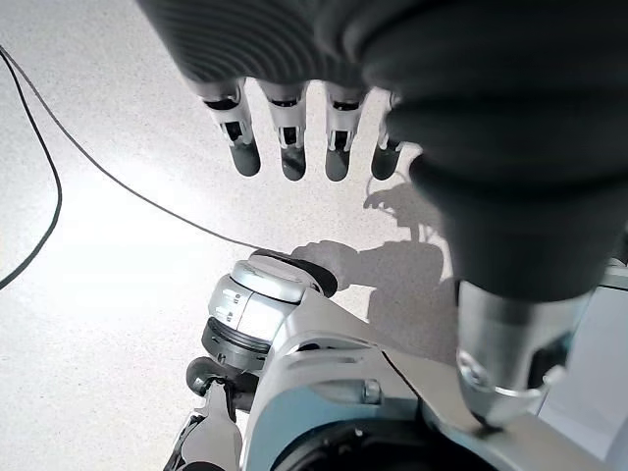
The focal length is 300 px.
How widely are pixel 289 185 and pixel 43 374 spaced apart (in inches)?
22.06

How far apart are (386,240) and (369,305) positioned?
151mm

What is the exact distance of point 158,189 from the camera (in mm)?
552

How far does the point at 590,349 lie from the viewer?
51.2 cm

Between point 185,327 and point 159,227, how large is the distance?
0.629 ft

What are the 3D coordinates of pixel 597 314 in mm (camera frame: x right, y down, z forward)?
(498, 96, 532)

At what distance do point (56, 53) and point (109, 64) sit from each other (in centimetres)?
8.1

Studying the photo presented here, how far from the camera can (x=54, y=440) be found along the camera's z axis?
54.5cm

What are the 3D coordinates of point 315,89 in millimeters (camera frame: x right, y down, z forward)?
(11, -353, 635)

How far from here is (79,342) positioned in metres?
0.540

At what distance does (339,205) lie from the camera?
659 mm

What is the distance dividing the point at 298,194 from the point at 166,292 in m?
0.321

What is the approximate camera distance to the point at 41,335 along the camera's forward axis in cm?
53.0

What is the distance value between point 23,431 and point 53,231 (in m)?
0.359

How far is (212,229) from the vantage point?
57.4 cm

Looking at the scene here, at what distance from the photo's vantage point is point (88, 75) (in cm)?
51.8

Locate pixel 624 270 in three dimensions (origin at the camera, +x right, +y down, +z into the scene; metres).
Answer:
(0.542, 0.019, 0.528)

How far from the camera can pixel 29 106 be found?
19.91 inches
